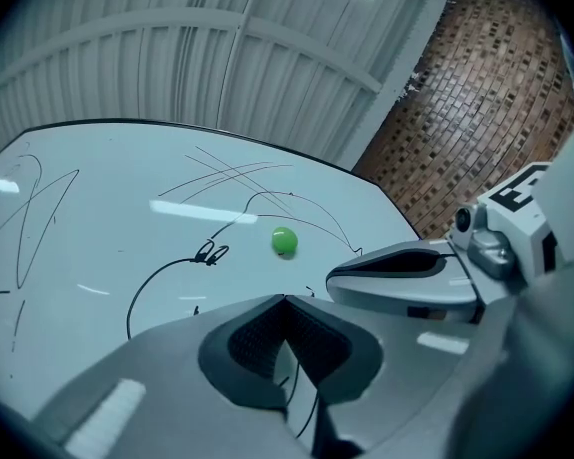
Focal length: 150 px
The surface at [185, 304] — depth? Around 0.087 metres.
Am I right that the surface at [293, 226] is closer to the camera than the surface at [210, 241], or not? Nope.
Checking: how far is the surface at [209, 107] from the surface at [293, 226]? Around 1.443 metres.
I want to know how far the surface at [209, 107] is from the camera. Around 0.957 metres.
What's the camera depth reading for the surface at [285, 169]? Around 0.275 metres.
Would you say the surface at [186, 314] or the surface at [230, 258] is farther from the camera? The surface at [230, 258].
